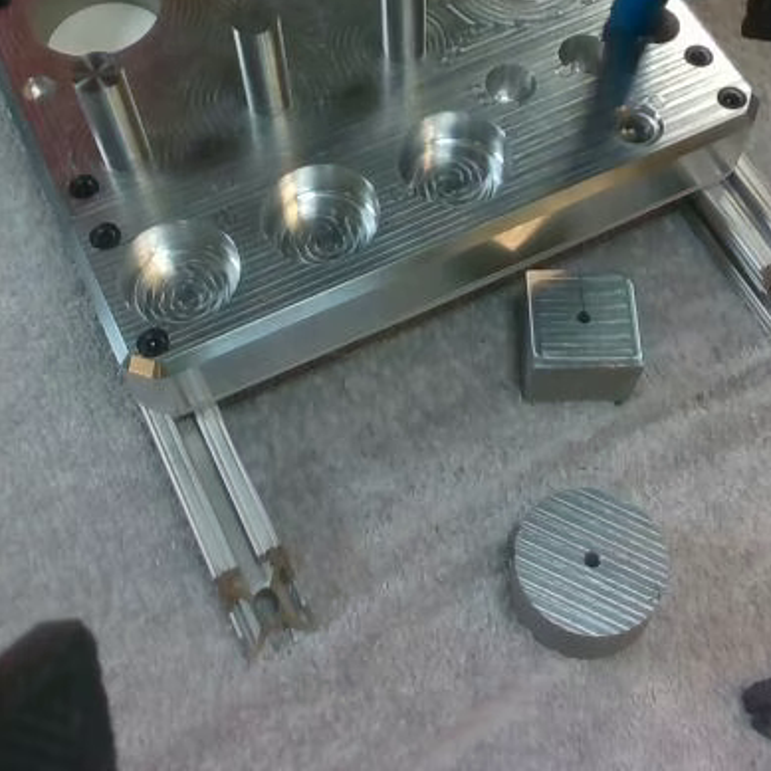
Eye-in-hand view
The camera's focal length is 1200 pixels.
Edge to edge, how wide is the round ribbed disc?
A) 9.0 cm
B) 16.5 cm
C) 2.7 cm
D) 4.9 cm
D
